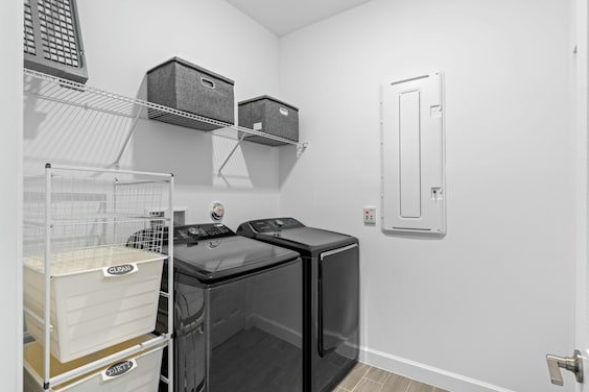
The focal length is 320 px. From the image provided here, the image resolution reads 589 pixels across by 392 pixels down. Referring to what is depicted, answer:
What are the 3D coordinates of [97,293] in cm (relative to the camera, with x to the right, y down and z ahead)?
(-71, 35, 114)

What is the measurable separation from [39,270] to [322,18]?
2.62 m

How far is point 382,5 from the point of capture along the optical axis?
238cm

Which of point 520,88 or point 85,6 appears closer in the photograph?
point 85,6

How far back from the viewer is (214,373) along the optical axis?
1391 mm

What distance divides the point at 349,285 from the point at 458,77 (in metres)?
1.59

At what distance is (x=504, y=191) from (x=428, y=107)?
714mm

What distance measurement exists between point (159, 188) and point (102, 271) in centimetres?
80

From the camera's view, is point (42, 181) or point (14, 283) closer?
point (14, 283)

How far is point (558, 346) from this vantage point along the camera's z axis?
1820mm

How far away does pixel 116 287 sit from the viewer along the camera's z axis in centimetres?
119

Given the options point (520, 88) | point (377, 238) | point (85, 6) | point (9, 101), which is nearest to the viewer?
point (9, 101)

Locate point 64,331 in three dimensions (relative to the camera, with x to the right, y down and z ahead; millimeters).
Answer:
(-783, 459, 1069)

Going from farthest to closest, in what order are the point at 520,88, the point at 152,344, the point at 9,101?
the point at 520,88, the point at 152,344, the point at 9,101

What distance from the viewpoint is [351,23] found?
8.29 ft

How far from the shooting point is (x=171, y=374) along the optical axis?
1426 millimetres

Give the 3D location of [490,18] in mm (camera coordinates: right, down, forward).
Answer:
(1224, -1116, 1987)

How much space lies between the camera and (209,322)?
1357 mm

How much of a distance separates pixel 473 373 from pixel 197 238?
1.92 meters

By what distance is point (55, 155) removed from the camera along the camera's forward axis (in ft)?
4.93

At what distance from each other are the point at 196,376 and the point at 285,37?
2762 mm

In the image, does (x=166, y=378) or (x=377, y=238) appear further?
(x=377, y=238)

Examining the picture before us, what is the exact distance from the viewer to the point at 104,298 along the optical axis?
117cm
